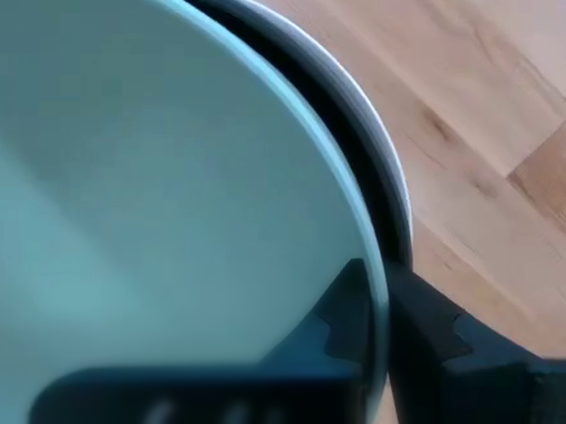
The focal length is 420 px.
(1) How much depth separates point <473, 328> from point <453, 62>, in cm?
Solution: 11.7 cm
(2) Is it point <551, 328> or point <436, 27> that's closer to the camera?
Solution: point <436, 27>
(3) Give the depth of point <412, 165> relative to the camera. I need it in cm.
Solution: 20.2 cm
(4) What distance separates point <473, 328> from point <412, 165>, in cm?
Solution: 14.7 cm
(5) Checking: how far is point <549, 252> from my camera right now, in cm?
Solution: 20.6 cm
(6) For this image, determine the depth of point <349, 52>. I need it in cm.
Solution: 18.9 cm
